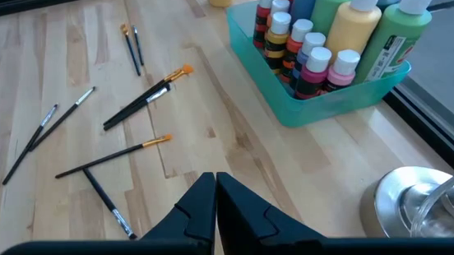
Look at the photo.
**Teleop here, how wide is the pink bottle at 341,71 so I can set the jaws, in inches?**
Approximately 1.3 in

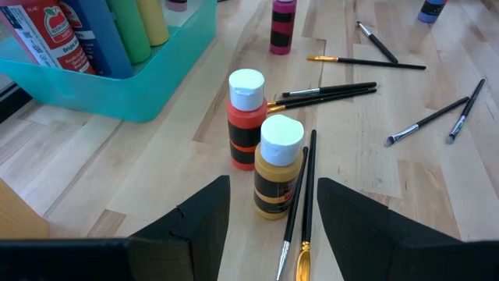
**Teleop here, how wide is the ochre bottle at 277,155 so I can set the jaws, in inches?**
Approximately 1.2 in

